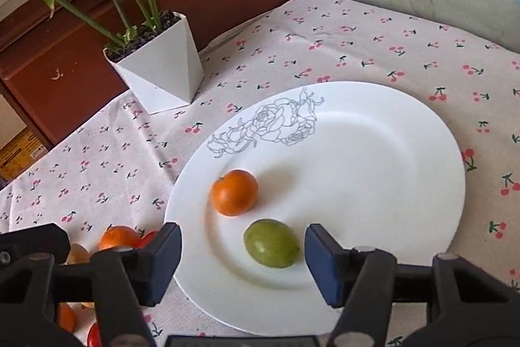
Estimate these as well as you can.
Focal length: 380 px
If a scanner swept across the photo starting from its left edge, which would it reach first, the potted plant seen at (153, 55) or the orange seen at (233, 194)?
The potted plant.

Between the green fruit seen at (270, 240) and the potted plant seen at (153, 55), which has the smaller pixel column number, counting from the image's left edge: the potted plant seen at (153, 55) or the green fruit seen at (270, 240)?
The potted plant.

Sweeping upward from the bottom border of the picture, would the orange seen at (233, 194) be reached before the potted plant seen at (153, 55)?
Yes.

In a camera frame with z pointing forward, is the z-offset from the orange seen at (233, 194) to the potted plant seen at (153, 55) negative or positive?
Positive.

